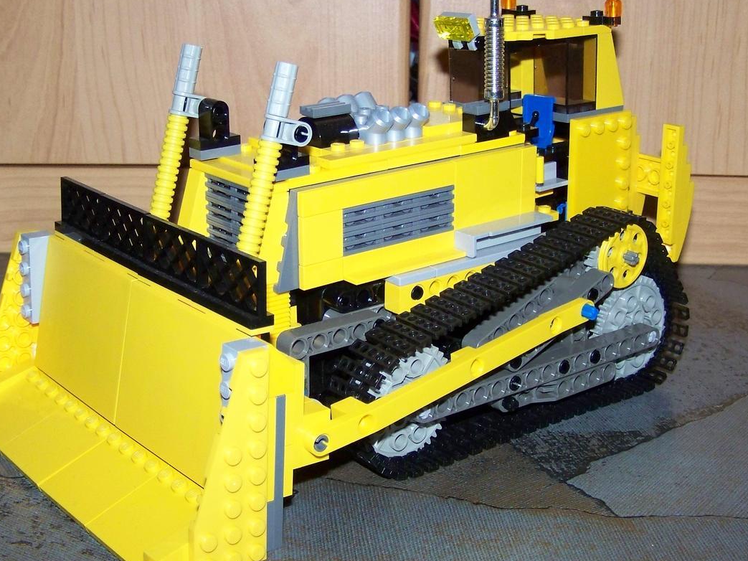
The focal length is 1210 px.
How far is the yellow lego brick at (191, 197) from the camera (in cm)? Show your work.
Endpoints: (201, 170), (189, 229)
True size ≈ 2.1 cm
Size in the image = √((201 − 189)² + (229 − 170)²) = 60 px
Depth = focal length × true size ÷ size in the image = 1210 × 2.1 ÷ 60 = 42.4 cm
